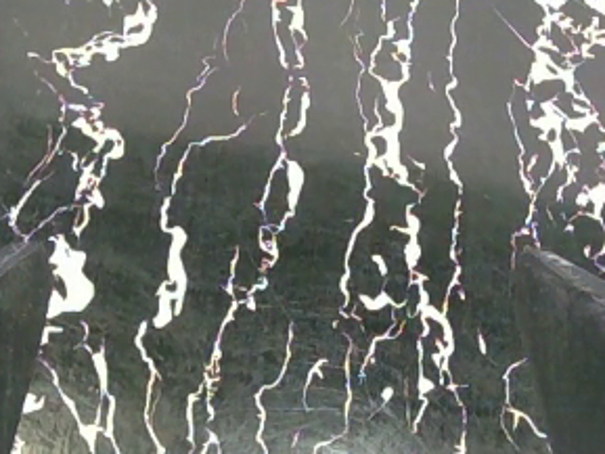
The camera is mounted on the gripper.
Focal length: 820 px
(1) Guess how far the spot at pixel (478, 350) is from the lens. I need it in inches.
Solution: approx. 17.5 inches
(2) Range to the spot at pixel (392, 346) in inches?
Solution: approx. 17.2 inches
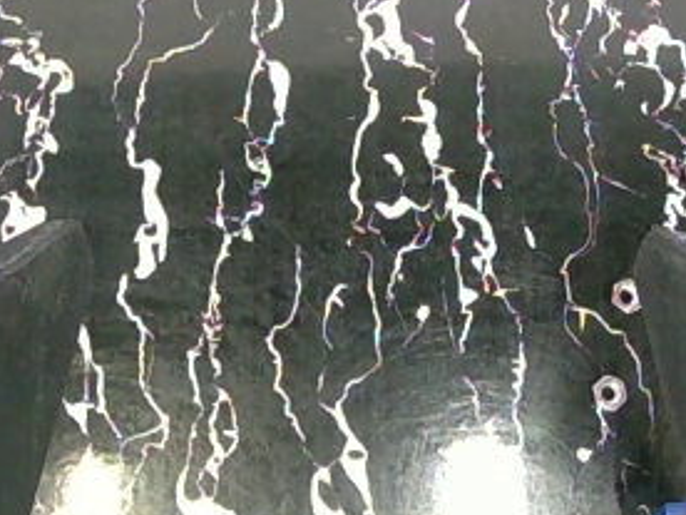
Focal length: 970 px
(3) Guess how far the spot at pixel (557, 473) is from the lens. I need it in inches.
Solution: approx. 16.6 inches
(4) Range to the spot at pixel (292, 426) in inches?
Solution: approx. 16.5 inches
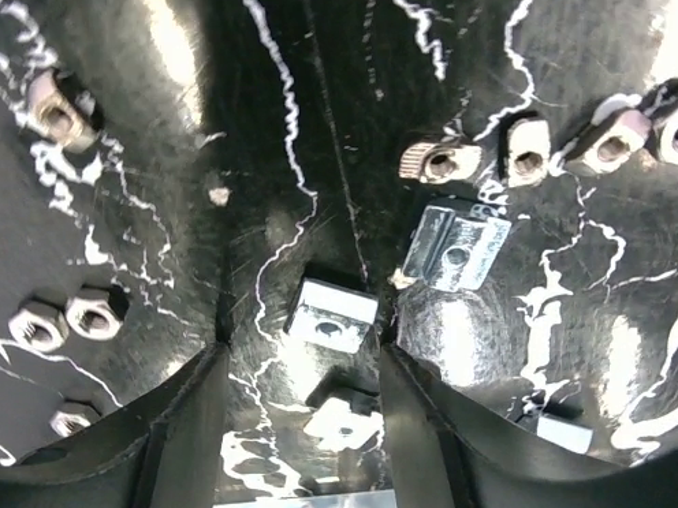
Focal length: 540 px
(5) Guess how far the spot at pixel (367, 62) is from the lens. I need it in inches.
Solution: approx. 4.1 inches
(6) Range to the spot at pixel (533, 393) in inches?
Solution: approx. 6.3 inches
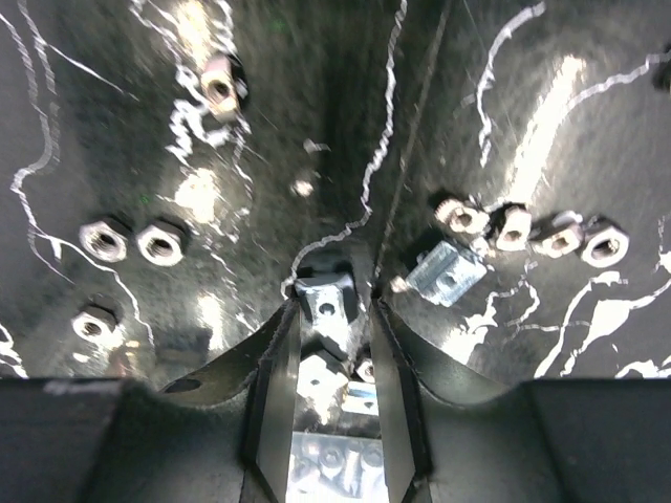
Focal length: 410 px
(7) Guess how far the spot at pixel (156, 331) is from the lens. I need it in inches.
Solution: approx. 6.3 inches
(8) Range to the spot at pixel (563, 321) in inches?
Solution: approx. 6.0 inches
